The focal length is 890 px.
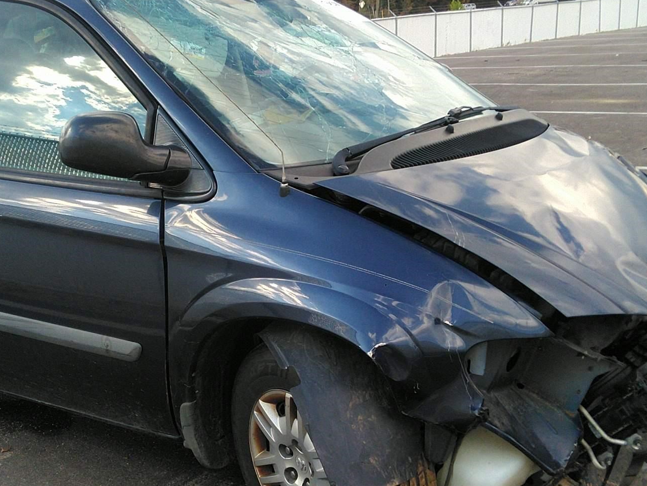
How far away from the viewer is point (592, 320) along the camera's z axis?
8.58 ft

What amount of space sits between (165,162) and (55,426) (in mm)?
1741

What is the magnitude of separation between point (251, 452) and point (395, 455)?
0.60 metres

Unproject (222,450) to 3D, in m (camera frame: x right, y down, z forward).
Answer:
(-0.35, 0.71, 3.02)

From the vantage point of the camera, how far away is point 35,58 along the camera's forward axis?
126 inches

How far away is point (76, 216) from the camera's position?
298cm

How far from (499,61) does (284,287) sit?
77.9 feet

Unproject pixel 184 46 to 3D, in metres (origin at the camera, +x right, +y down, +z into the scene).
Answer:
(-0.49, -0.69, 3.12)

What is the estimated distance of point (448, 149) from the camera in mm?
3005

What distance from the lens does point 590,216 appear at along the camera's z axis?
281 cm

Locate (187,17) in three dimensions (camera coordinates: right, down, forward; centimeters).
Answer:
(-50, -83, 328)

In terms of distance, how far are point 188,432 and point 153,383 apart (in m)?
0.20

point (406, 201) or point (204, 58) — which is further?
point (204, 58)

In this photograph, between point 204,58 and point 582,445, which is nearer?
point 582,445

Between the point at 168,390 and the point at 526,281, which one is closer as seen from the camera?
the point at 526,281

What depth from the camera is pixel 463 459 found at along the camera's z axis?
251 centimetres

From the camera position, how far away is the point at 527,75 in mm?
19992

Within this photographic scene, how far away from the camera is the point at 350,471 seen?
8.07 feet

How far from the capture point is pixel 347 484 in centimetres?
247

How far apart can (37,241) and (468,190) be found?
4.89ft

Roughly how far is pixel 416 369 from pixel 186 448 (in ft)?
4.96
